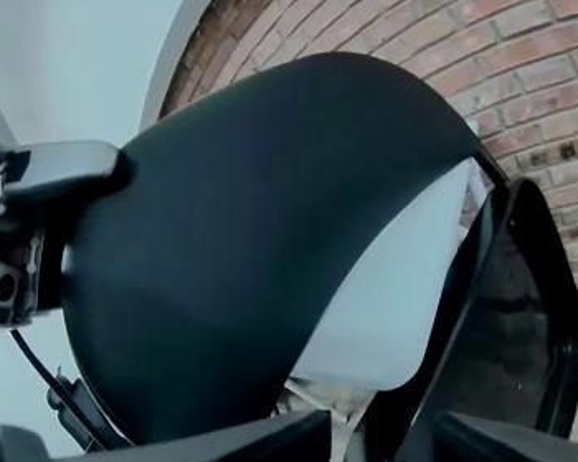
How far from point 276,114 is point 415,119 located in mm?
150

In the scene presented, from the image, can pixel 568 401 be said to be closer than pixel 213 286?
No

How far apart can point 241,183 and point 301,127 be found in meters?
0.071

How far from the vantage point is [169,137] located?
180 millimetres

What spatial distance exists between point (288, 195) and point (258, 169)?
0.092 feet

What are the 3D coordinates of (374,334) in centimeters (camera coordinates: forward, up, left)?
(13.1, -5.9, -4.7)

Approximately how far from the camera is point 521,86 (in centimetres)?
34.5

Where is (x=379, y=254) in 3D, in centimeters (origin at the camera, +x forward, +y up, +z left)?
(18.8, -1.7, -6.9)

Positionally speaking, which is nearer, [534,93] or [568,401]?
[568,401]

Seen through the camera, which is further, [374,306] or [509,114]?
[509,114]

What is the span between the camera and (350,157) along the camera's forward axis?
21.5cm

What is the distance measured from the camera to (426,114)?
0.253 m

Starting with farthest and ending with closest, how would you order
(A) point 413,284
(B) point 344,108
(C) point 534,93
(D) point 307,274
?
1. (C) point 534,93
2. (B) point 344,108
3. (D) point 307,274
4. (A) point 413,284

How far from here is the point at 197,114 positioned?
0.191 meters

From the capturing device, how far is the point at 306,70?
9.11 inches

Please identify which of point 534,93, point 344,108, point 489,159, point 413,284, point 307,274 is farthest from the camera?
point 534,93

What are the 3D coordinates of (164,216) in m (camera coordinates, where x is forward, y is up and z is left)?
(0.161, 0.010, 0.077)

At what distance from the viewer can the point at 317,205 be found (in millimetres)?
194

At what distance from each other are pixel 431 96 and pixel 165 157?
0.282 meters

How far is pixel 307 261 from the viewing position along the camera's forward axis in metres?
0.178

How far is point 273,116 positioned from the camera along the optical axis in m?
0.206

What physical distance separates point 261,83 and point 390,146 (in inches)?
5.01

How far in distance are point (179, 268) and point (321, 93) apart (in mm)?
186
